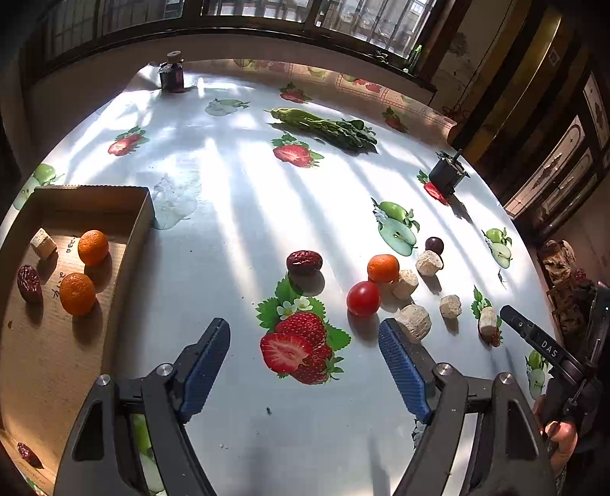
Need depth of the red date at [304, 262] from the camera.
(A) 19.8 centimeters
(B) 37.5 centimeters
A
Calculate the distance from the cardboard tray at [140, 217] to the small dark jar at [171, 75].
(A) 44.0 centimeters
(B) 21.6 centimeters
A
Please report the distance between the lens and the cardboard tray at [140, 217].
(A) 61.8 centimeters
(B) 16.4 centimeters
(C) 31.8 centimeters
B
